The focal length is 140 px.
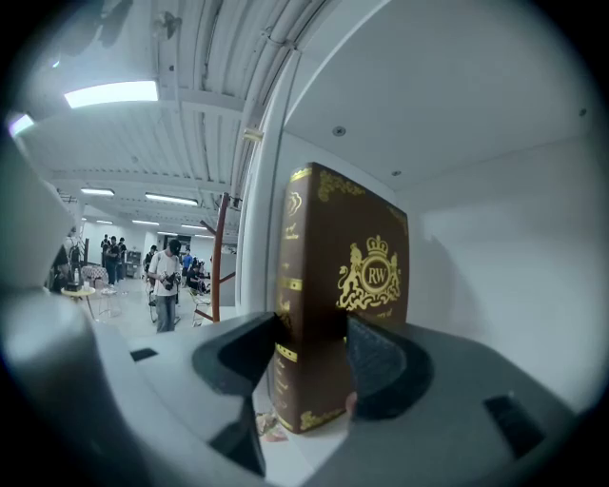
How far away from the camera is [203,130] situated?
50.65 inches

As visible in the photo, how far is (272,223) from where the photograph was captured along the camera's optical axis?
0.120 meters

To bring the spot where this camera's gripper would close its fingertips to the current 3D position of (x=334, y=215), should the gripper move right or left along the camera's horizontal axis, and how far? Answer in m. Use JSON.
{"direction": "right", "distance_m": 0.025}

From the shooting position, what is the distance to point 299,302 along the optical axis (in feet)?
0.275

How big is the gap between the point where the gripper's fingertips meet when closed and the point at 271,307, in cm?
2.4

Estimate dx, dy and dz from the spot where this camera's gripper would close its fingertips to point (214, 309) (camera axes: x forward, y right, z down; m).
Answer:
(0.427, -0.407, 0.242)

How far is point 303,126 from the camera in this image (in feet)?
0.424

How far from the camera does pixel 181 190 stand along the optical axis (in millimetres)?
2399

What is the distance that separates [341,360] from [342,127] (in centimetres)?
22.2

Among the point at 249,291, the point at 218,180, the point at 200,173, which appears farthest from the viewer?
the point at 218,180

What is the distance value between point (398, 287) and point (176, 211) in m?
4.854

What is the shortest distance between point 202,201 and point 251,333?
4.197 m

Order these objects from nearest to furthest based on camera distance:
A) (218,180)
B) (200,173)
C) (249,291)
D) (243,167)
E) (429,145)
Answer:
(249,291), (429,145), (243,167), (200,173), (218,180)

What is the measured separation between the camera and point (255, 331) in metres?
0.068

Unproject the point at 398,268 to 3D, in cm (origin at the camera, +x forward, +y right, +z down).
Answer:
(12.3, 8.5, 2.5)

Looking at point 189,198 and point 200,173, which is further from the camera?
point 189,198

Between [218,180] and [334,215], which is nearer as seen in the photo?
[334,215]

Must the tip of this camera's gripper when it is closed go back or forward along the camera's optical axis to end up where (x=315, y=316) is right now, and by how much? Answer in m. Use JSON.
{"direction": "back", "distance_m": 0.021}

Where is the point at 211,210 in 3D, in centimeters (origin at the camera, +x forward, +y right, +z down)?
(362.7, -278.8, -92.1)

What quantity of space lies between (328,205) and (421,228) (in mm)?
203

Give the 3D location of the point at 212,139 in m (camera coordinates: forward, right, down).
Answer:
(1.454, -1.276, -1.374)

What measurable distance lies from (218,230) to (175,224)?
5150mm

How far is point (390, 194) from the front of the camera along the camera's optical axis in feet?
0.781

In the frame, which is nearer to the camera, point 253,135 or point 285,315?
point 285,315

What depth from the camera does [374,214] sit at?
114mm

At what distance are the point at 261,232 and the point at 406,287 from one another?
0.151 m

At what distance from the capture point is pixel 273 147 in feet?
0.417
